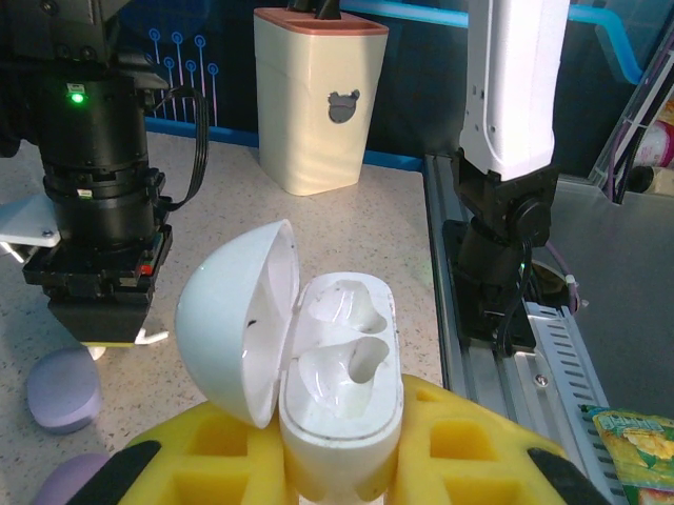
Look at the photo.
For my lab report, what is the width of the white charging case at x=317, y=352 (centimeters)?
4.0 cm.
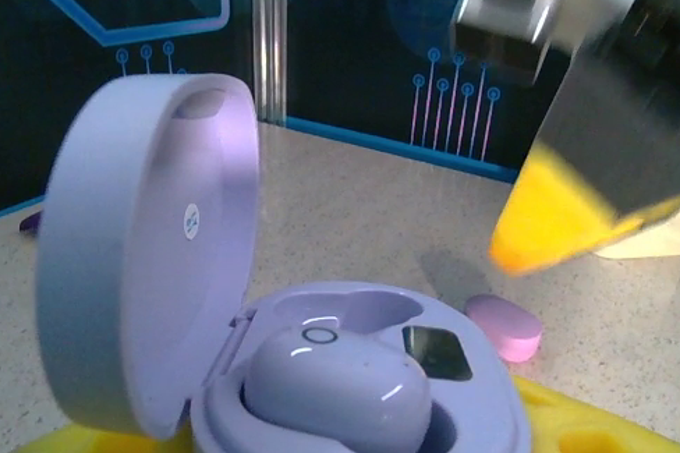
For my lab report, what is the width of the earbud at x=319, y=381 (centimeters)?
1.2 cm.
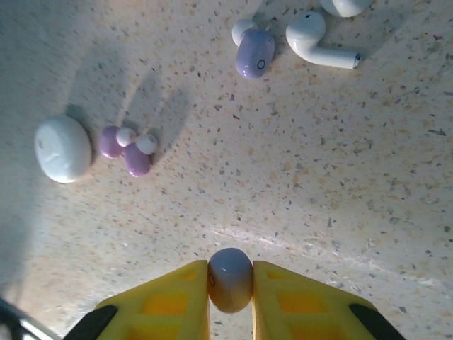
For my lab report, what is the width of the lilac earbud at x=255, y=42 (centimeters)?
1.6 cm.
